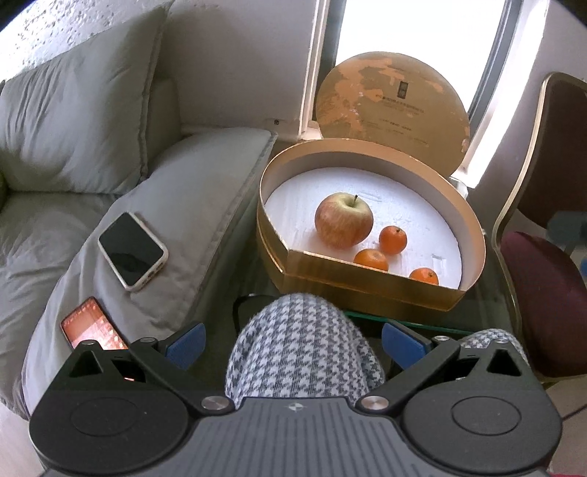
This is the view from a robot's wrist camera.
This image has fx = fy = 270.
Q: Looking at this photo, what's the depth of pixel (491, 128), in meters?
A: 0.537 m.
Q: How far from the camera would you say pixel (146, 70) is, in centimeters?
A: 39.4 cm.
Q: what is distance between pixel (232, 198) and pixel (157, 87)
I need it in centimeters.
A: 36.8 cm.
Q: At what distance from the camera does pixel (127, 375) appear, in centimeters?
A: 8.1 cm.
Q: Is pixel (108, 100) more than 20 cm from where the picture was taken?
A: Yes.
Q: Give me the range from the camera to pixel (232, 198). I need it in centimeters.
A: 43.4 cm.
